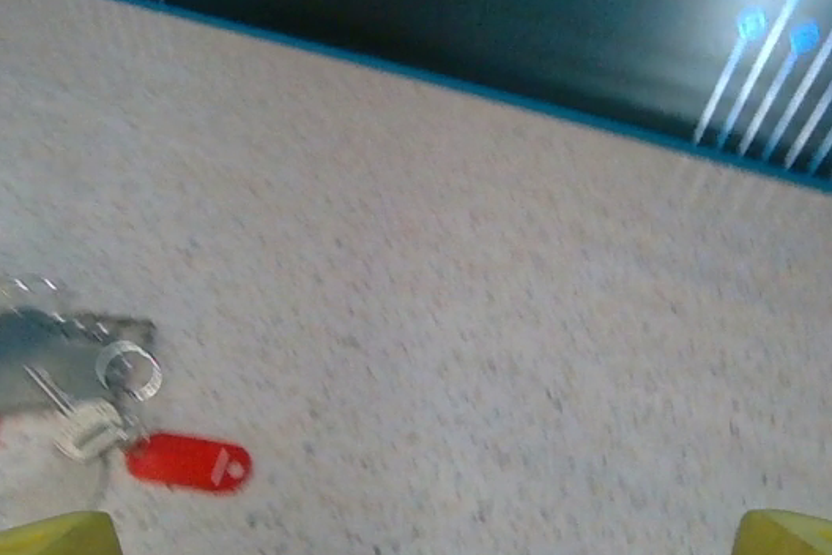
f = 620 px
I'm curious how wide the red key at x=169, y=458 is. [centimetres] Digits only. 2.0
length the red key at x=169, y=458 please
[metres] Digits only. 0.049
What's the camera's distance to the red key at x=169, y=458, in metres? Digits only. 0.242
